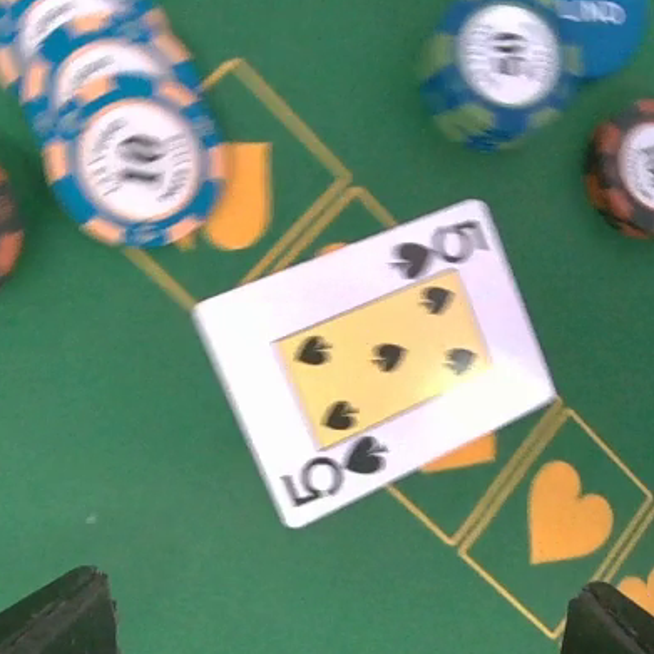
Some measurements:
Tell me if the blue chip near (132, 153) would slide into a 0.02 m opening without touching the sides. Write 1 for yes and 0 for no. 0
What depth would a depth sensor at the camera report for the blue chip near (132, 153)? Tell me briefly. 0.15 m or so.
